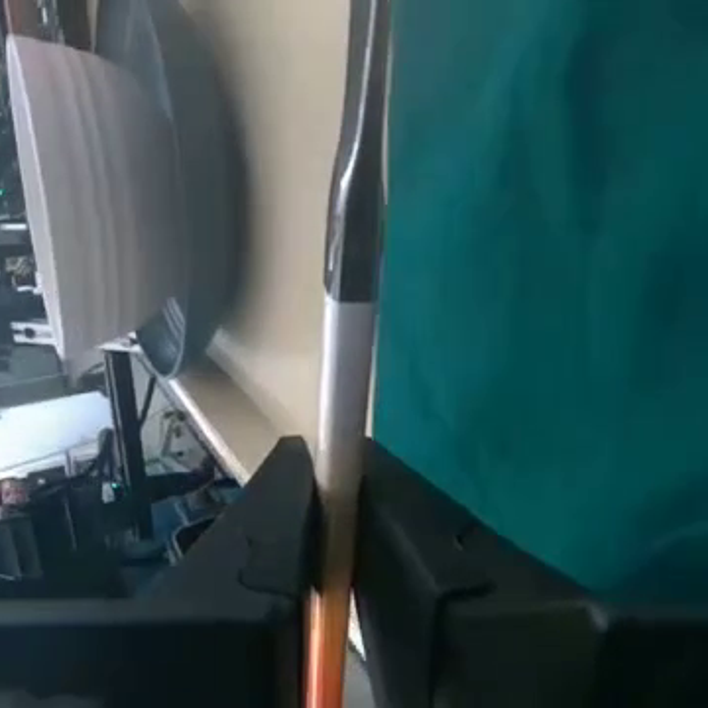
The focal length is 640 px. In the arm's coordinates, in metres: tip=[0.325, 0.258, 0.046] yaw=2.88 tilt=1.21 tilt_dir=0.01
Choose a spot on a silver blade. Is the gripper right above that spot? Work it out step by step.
Silver blade: at (349, 235)
Spot straight below the gripper: (537, 404)
Offset right in the picture ≈ 0.009 m (measured in the arm's xy plane; from this camera angle, the point appears left of the landing spot)
Offset up in the picture ≈ 0.047 m
Picture right, in the arm's axes = (cos(yaw), sin(yaw)) = (cos(2.88), sin(2.88)) = (-0.966, 0.259)
Picture up, in the arm's axes = (-sin(yaw), cos(yaw)) = (-0.259, -0.966)
Move = offset right × picture right + offset up × picture up = 0.009 × (-0.966, 0.259) + 0.047 × (-0.259, -0.966) = (-0.021, -0.043) m
Target = tip + move = (0.325, 0.258) + (-0.021, -0.043) = (0.304, 0.215) m
Length of the move = √((-0.021)² + (-0.043)²) = 0.048 m
Lined up (within 0.02 m)? 0.048 ≥ 0.02, so no
